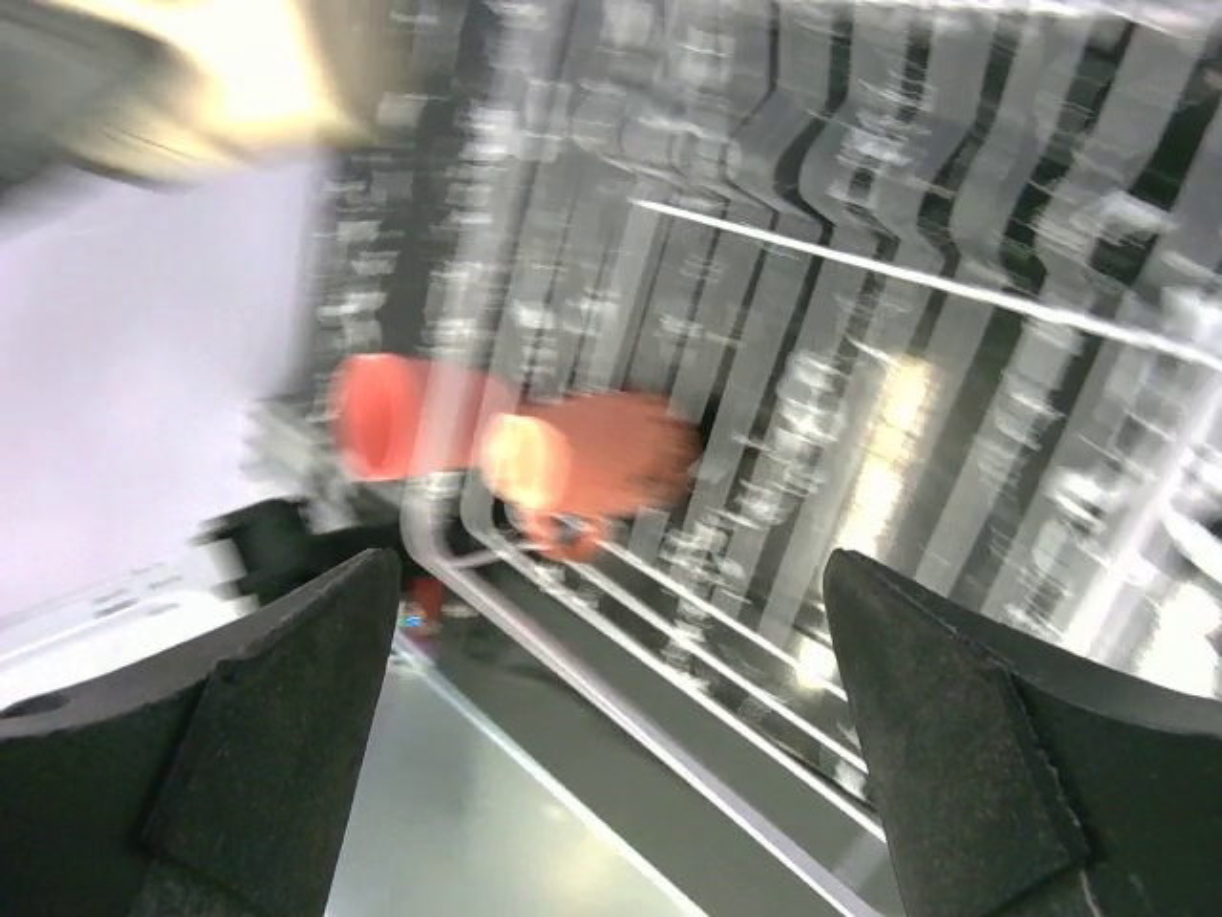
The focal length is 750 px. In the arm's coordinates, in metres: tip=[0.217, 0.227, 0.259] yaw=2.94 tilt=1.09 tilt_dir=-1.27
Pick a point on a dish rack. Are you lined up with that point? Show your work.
Dish rack: at (902, 243)
Where the gripper would land if lowered straight down: (989, 517)
Gap right in the picture ≈ -0.033 m
Gap up in the picture ≈ 0.128 m
Picture right, in the arm's axes = (cos(yaw), sin(yaw)) = (cos(2.94), sin(2.94)) = (-0.980, 0.200)
Picture up, in the arm's axes = (-sin(yaw), cos(yaw)) = (-0.200, -0.980)
Move = gap right × picture right + gap up × picture up = -0.033 × (-0.980, 0.200) + 0.128 × (-0.200, -0.980) = (0.007, -0.132) m
Target = tip + move = (0.217, 0.227) + (0.007, -0.132) = (0.224, 0.095) m
Distance to move = √(0.007² + (-0.132)²) = 0.132 m
Lined up (within 0.02 m)? 0.132 ≥ 0.02, so no
